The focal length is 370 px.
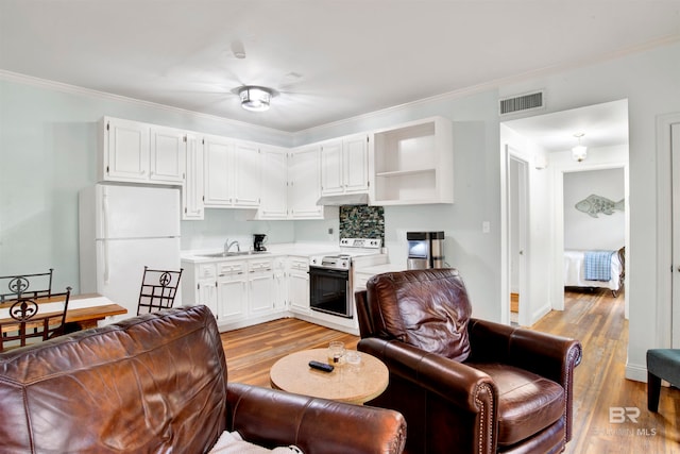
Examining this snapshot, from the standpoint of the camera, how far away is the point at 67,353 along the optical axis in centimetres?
116

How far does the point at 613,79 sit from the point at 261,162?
3951mm

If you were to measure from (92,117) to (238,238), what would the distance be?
7.21ft

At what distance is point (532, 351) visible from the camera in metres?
2.13

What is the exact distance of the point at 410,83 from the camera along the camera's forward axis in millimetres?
3764

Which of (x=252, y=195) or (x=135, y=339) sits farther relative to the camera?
(x=252, y=195)

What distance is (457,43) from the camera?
2916 mm

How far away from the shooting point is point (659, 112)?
9.55ft

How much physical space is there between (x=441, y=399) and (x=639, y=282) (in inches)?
93.1

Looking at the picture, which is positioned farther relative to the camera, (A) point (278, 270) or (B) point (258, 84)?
(A) point (278, 270)

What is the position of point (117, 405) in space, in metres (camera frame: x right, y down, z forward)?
(-0.70, 0.56, 1.15)

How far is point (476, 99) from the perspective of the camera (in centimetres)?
389

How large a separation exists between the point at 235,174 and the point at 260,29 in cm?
239

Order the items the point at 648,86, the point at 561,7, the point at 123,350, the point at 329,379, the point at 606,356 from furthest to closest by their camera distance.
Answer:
the point at 606,356 > the point at 648,86 > the point at 561,7 > the point at 329,379 > the point at 123,350

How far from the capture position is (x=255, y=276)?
4.69m

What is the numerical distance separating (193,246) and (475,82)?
381cm

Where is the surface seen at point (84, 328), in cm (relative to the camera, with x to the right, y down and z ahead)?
(-180, 71, 260)

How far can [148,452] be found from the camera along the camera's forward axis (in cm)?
118

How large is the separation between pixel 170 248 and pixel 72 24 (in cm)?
210

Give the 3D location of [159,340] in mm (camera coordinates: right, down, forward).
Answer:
(-672, 424, 1374)

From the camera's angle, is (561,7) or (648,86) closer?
(561,7)

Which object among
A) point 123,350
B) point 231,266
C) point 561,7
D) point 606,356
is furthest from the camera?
point 231,266

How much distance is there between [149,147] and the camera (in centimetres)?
400
